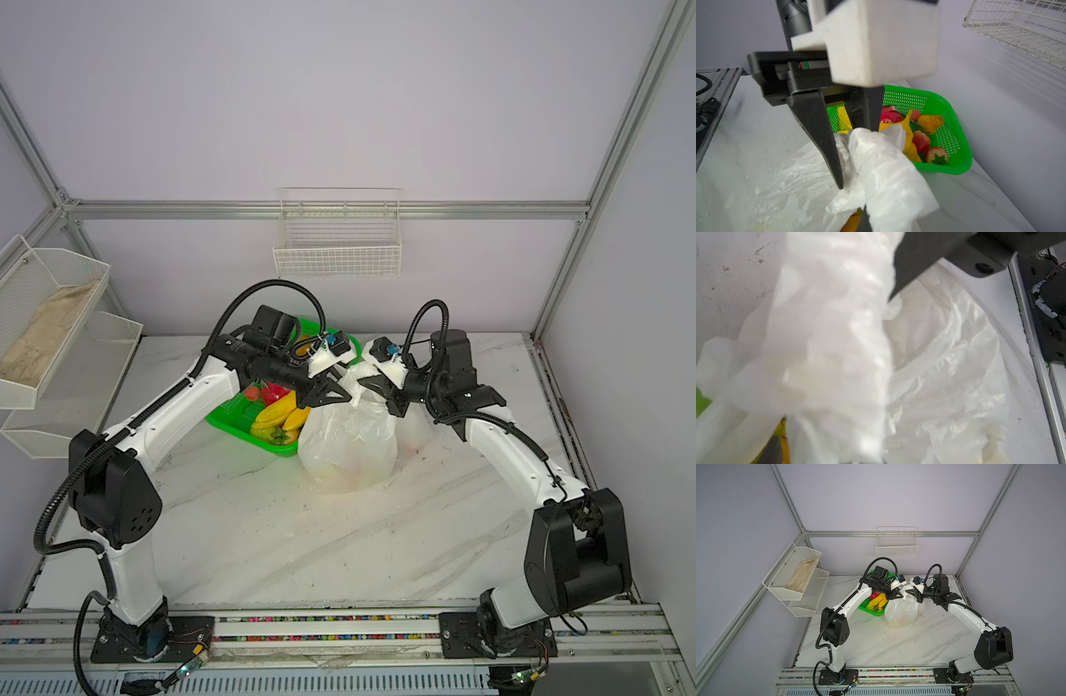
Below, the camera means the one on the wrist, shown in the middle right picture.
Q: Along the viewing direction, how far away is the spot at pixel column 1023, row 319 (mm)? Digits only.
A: 476
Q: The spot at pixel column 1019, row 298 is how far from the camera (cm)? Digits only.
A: 48.6
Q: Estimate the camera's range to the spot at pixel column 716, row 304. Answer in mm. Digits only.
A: 316
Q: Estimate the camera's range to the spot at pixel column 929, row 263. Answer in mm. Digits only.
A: 66
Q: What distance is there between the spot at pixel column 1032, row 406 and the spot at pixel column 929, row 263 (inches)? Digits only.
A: 16.0
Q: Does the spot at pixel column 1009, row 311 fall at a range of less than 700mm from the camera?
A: yes
